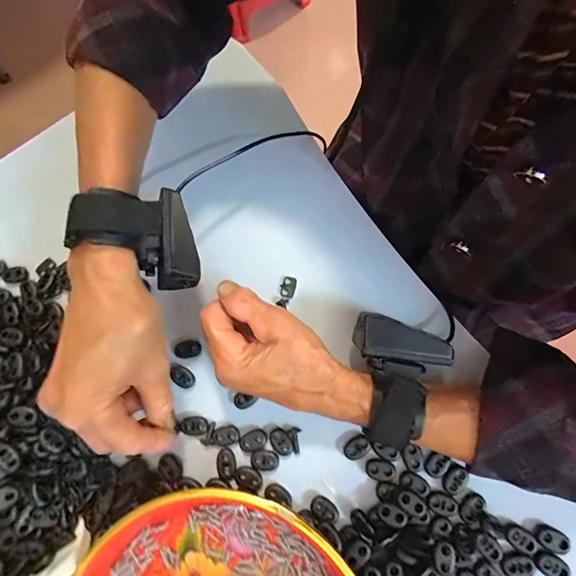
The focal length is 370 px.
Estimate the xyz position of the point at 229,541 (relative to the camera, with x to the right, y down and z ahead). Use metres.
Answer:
(-0.041, 0.178, 0.262)

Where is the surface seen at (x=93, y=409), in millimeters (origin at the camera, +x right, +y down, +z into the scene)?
(-108, 68, 207)

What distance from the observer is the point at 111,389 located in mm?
214

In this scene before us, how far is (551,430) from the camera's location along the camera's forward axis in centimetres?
22.7

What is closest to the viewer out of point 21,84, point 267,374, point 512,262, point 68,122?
point 267,374

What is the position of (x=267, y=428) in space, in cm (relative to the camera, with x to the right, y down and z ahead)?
(-1.6, 11.2, 29.6)

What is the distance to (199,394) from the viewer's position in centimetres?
30.5

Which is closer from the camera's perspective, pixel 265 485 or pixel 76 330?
pixel 76 330

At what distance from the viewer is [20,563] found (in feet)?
0.863

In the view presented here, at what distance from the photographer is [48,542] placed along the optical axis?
0.880 feet

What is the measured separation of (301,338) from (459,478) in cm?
16.1

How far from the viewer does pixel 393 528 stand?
0.858 feet

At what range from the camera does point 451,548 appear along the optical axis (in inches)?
10.10

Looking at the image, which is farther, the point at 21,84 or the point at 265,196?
the point at 21,84

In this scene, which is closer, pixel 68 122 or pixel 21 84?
pixel 68 122

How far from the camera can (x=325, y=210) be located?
1.186 ft

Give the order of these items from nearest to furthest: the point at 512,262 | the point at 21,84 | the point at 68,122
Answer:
the point at 512,262 < the point at 68,122 < the point at 21,84

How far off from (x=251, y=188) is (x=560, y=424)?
0.289m

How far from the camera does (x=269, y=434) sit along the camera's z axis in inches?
11.57

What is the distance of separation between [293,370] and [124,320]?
4.25 inches

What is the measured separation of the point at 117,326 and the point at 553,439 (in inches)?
10.52

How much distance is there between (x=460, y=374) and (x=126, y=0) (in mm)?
348

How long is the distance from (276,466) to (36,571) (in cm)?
18.1
